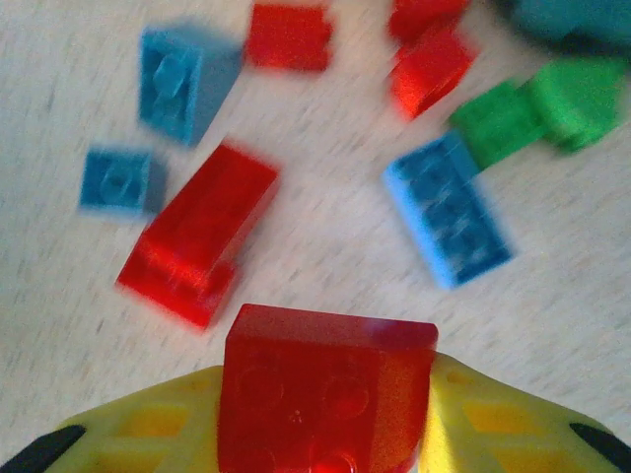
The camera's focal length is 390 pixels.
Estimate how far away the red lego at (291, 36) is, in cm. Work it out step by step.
Actual size ≈ 4.0 cm
Edges: (248, 34), (329, 39)
Size in the image = √((329 - 248)² + (39 - 34)²) = 81 px
Distance = focal length · actual size / size in the image = 390 · 4.0 / 81 = 19.3 cm
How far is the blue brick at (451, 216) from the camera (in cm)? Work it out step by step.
Actual size ≈ 6.2 cm
Edges: (417, 150), (481, 273)
Size in the image = √((481 - 417)² + (273 - 150)²) = 139 px
Distance = focal length · actual size / size in the image = 390 · 6.2 / 139 = 17.4 cm
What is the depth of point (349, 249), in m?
0.195
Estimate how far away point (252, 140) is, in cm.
20.2
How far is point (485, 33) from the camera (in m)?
0.200
